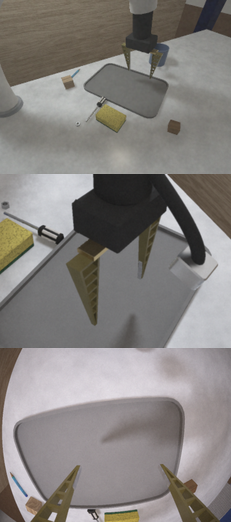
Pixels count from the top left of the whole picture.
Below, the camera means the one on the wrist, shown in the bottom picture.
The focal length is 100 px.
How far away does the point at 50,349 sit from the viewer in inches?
4.18

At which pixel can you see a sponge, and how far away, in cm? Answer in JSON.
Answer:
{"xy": [122, 516], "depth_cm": 20.2}

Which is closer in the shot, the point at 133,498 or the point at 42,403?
the point at 42,403

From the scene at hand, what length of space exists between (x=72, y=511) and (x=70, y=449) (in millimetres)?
194

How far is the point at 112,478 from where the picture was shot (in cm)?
17.8

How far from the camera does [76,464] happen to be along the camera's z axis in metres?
0.164

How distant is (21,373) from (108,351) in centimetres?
16.3

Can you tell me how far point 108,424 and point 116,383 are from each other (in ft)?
0.201

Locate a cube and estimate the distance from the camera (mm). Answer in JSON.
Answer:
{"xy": [33, 505], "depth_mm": 171}

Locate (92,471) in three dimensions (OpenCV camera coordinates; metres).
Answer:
(-0.041, 0.064, 0.171)

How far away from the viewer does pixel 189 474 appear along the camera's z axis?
0.203m

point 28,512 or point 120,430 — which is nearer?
point 120,430

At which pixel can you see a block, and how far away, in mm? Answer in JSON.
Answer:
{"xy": [191, 485], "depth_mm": 190}

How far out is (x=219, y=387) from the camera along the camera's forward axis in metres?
0.144

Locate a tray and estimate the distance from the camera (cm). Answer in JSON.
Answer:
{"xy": [104, 450], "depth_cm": 16.0}

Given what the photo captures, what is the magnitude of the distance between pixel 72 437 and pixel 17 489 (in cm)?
28.5

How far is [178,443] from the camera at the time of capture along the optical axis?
0.554 feet

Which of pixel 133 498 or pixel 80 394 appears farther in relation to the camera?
pixel 133 498

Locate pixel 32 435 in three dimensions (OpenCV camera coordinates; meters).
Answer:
(-0.148, 0.000, 0.143)

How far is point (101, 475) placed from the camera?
0.174 metres

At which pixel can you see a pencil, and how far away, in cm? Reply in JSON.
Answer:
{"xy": [19, 485], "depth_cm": 17.3}

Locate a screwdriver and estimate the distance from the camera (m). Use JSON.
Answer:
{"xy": [93, 514], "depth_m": 0.189}

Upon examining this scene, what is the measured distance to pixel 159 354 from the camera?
0.124 metres
